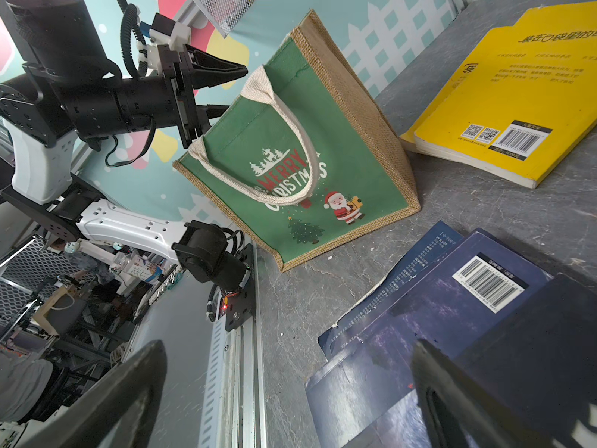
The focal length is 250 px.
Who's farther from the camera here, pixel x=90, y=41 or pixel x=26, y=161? Pixel x=26, y=161.
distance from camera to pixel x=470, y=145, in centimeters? 29.0 cm.
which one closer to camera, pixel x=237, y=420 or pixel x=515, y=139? Pixel x=515, y=139.
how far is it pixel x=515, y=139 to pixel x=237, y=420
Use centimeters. 44.6 cm.
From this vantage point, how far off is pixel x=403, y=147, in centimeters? 40.6 cm.
